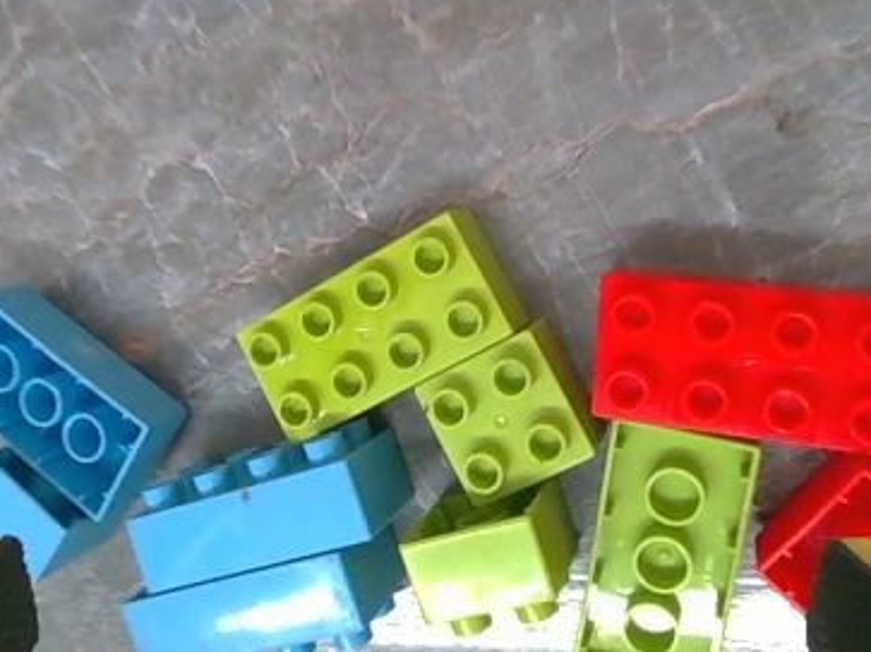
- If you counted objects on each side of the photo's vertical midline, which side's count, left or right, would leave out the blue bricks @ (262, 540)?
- right
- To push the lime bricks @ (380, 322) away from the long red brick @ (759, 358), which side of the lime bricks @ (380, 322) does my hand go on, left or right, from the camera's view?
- right
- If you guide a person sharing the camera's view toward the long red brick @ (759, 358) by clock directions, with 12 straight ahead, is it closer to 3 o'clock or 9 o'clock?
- 3 o'clock
